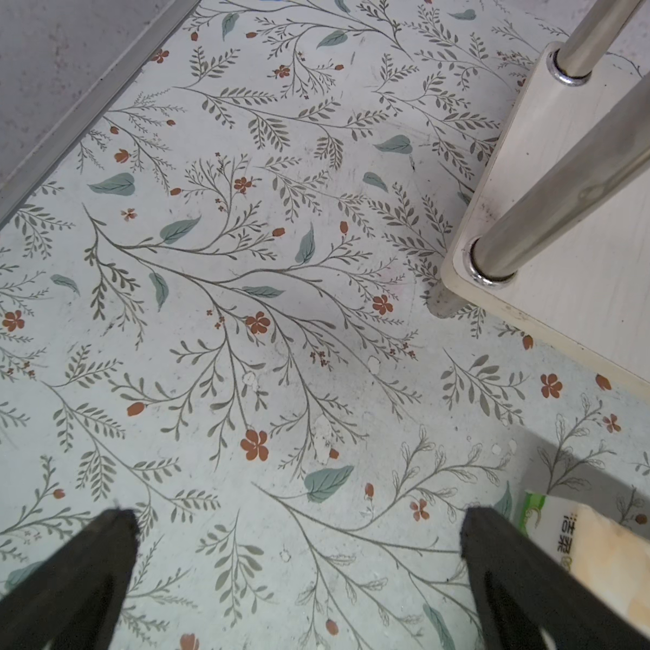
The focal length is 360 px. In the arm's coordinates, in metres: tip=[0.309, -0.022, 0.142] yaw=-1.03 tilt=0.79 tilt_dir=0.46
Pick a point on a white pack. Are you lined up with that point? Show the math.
White pack: pixel (630, 561)
Going straight down, the gripper lands at: (292, 481)
Offset right in the image ≈ 0.159 m
Offset up in the image ≈ -0.031 m
Image right, in the arm's axes = (cos(yaw), sin(yaw)) = (cos(-1.03), sin(-1.03)) = (0.515, -0.857)
Image up, in the arm's axes = (-sin(yaw), cos(yaw)) = (0.857, 0.515)
Move = offset right * image right + offset up * image up = 0.159 * (0.515, -0.857) + (-0.031) * (0.857, 0.515) = (0.055, -0.152) m
Target = tip + move = (0.309, -0.022) + (0.055, -0.152) = (0.364, -0.174) m
Length of the move = sqrt(0.055^2 + (-0.152)^2) = 0.162 m
Lined up (within 0.02 m)? 0.162 >= 0.02, so no
